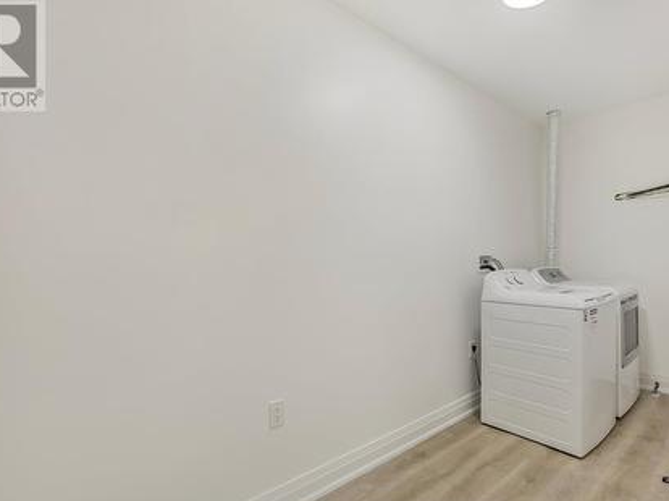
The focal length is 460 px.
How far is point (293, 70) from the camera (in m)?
2.054
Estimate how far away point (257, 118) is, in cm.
194.0
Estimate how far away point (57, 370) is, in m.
1.517
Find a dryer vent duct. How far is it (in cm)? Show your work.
Pixel: (551, 185)
Opposite edges: (551, 265), (553, 110)
Span in the image = sqrt((553 - 551)**2 + (265 - 110)**2) = 155 px
True span ~ 122.0 cm
Depth = focal length * true span / span in the image = 460 * 122.0 / 155 = 362.1 cm
